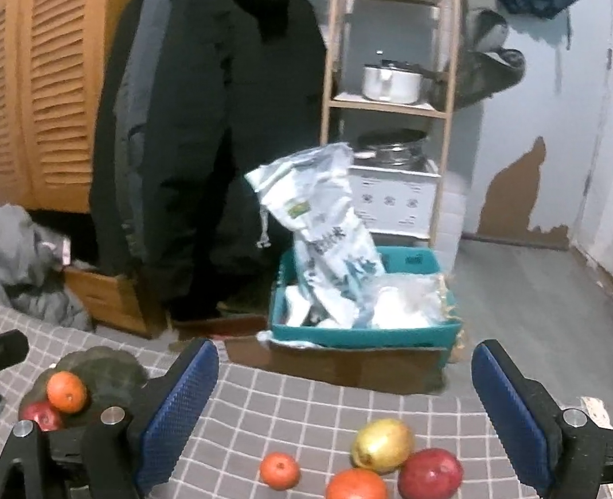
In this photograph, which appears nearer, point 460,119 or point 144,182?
point 144,182

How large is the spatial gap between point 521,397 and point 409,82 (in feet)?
2.745

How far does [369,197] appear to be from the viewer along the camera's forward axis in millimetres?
823

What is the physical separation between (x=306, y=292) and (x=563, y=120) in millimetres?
1524

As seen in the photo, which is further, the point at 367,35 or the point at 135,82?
the point at 367,35

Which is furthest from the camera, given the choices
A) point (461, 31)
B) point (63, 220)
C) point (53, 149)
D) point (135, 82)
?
point (63, 220)

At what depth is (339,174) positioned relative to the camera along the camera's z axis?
2.344 feet

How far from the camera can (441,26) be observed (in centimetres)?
85.2

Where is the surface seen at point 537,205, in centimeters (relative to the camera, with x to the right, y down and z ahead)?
(116.9, -23.0, 152.2)

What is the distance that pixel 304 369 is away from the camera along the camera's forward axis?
26.12 inches

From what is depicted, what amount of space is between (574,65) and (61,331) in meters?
2.074

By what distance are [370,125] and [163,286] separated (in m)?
0.759

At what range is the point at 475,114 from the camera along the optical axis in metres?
0.981

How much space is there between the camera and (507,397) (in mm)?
75

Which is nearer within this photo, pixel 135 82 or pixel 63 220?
pixel 135 82

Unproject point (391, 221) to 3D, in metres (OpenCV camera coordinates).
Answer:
(0.207, -0.067, 0.842)

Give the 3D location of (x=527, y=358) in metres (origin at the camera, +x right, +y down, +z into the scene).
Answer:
(0.714, 0.360, 0.953)

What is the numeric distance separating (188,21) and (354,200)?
55.1 centimetres

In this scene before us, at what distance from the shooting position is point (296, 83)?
30.80 inches

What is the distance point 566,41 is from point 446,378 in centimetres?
157.6

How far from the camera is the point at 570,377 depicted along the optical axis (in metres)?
0.848

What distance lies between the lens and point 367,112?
102.8cm

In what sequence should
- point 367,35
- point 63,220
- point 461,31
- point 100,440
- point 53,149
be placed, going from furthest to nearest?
point 63,220 > point 367,35 > point 53,149 > point 461,31 > point 100,440
